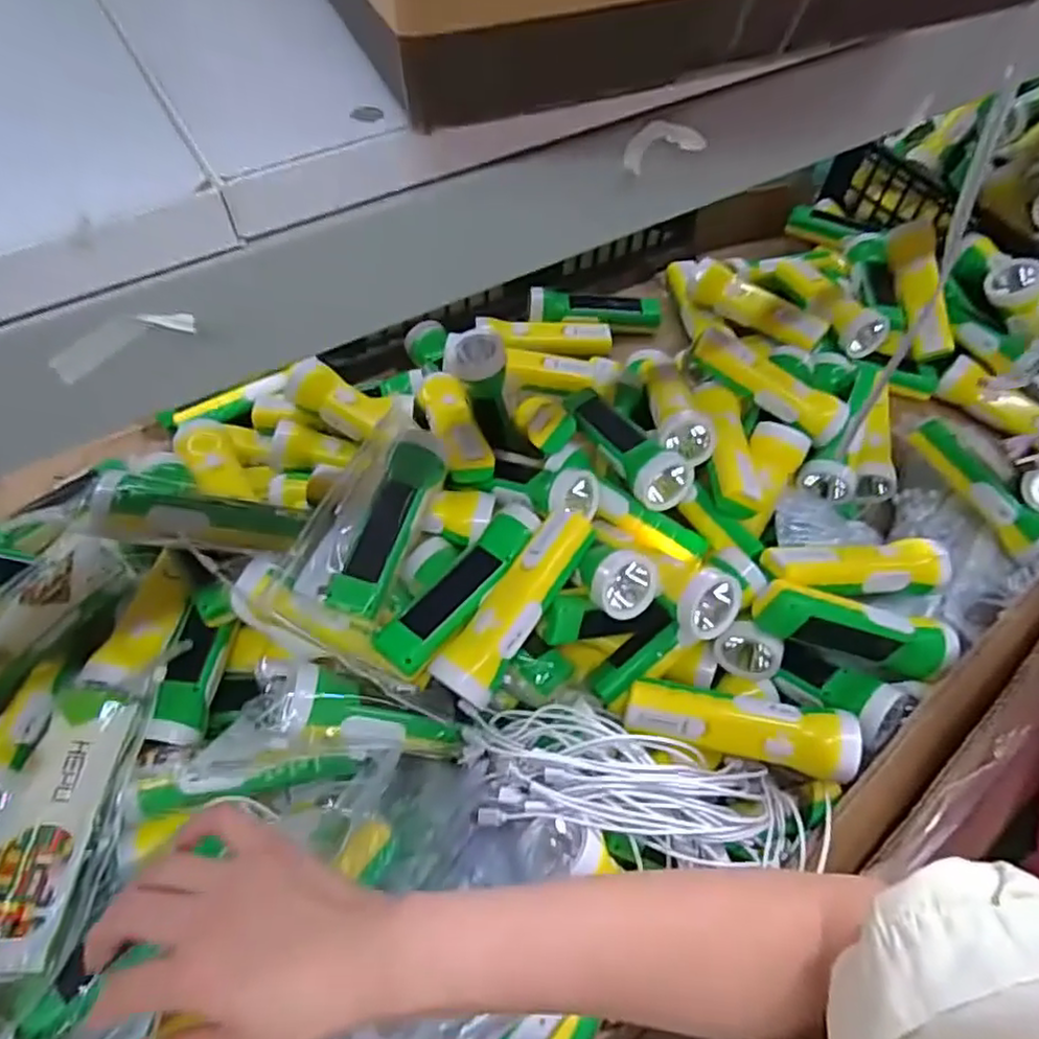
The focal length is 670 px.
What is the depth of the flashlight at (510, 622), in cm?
52.2
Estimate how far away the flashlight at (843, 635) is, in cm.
55.1
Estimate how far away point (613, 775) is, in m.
0.45
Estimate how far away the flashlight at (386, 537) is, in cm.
55.4
